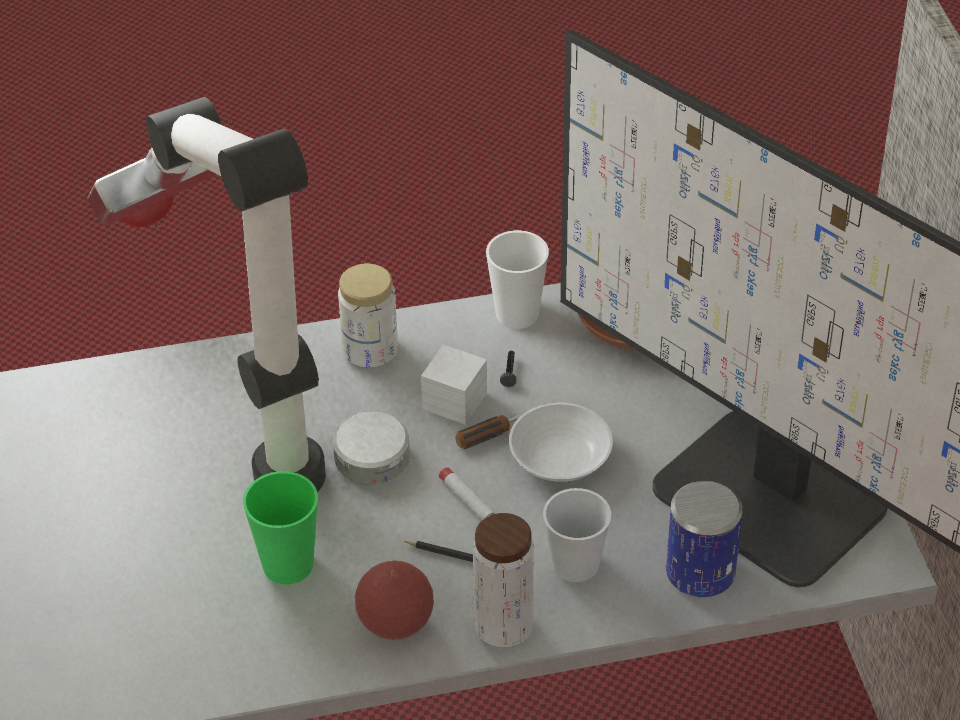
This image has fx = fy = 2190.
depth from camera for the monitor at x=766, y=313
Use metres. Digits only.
2.23
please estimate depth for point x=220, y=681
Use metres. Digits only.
2.25
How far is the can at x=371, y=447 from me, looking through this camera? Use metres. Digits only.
2.43
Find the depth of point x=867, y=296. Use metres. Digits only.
2.11
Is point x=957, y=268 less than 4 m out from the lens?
yes
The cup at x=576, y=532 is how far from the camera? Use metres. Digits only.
2.35
